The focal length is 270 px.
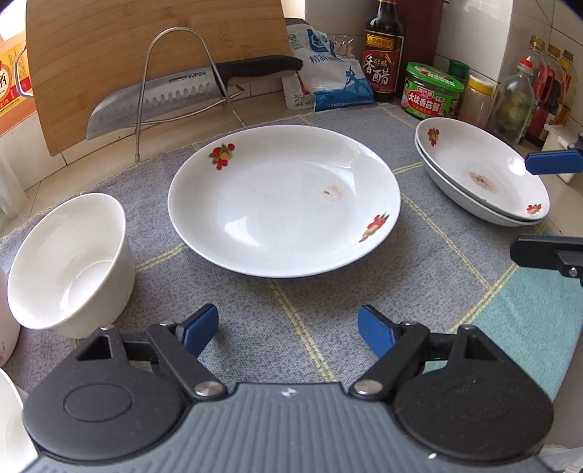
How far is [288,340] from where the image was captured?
16.1 cm

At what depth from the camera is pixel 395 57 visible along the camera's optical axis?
349 millimetres

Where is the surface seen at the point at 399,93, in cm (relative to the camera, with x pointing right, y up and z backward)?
(20.3, 28.2, -42.2)

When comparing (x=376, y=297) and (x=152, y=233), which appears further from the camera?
(x=152, y=233)

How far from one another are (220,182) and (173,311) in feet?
0.413

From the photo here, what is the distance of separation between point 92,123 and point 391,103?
0.460 meters

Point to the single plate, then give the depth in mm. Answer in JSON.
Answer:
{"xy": [283, 199], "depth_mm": 235}

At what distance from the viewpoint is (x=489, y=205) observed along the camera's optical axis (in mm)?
191

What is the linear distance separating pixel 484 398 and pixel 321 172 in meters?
0.236

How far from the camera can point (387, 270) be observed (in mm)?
192

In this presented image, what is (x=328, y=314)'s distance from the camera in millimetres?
172

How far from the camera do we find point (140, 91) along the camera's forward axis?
0.249 metres

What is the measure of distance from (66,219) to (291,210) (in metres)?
0.191

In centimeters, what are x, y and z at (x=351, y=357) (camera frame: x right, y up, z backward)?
(3.7, -6.7, -15.3)

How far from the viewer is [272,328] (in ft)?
0.542

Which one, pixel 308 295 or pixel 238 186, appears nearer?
pixel 308 295

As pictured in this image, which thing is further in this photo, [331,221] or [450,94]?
[450,94]

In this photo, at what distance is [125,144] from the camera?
12.91 inches
